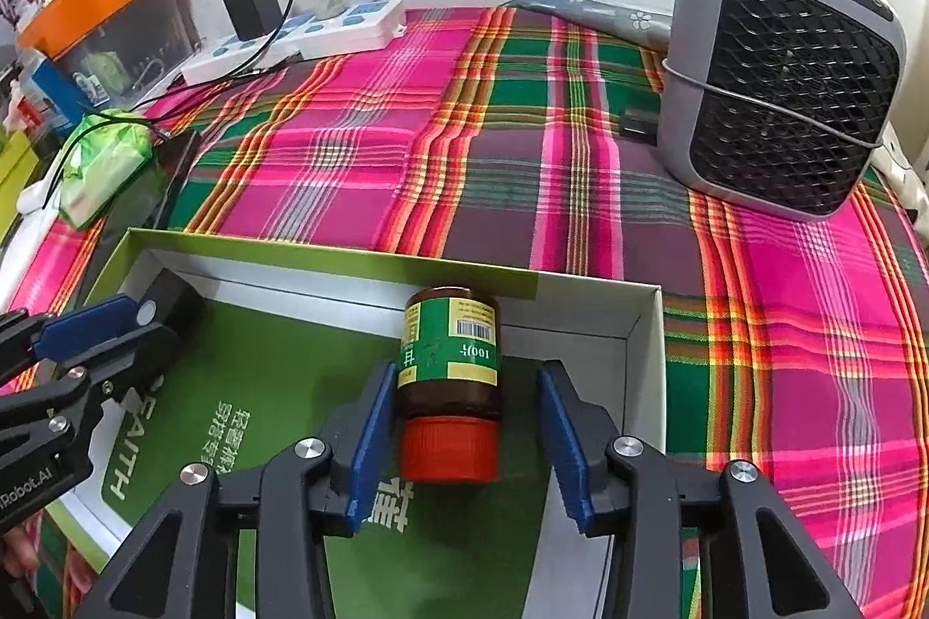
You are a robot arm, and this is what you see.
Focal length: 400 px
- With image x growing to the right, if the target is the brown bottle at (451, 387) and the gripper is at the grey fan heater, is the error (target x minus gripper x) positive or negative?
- negative
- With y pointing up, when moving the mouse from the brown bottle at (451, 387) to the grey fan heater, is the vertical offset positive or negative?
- positive
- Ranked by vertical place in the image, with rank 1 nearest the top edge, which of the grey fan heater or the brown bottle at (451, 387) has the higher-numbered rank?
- the brown bottle
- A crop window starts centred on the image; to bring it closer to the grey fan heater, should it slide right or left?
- right
